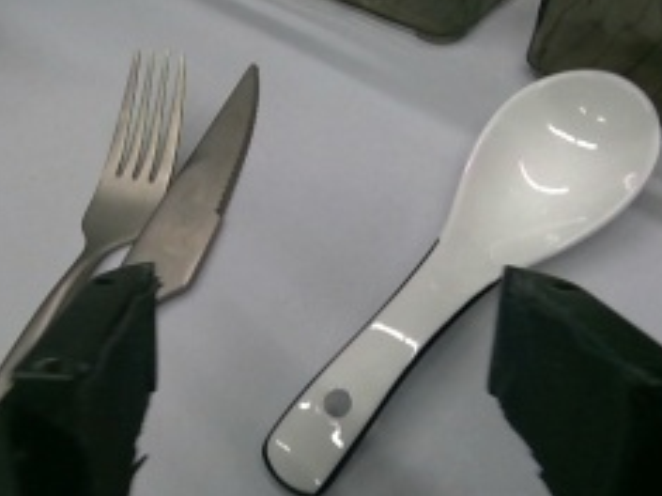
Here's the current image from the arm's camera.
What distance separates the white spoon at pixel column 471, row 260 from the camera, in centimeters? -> That's 15.3 cm.
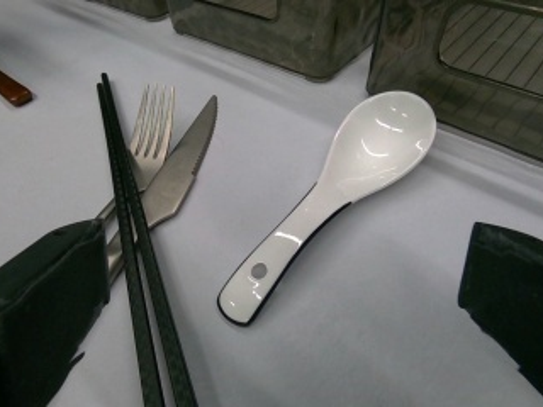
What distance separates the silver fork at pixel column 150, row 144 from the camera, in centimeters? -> That's 19.5 cm.
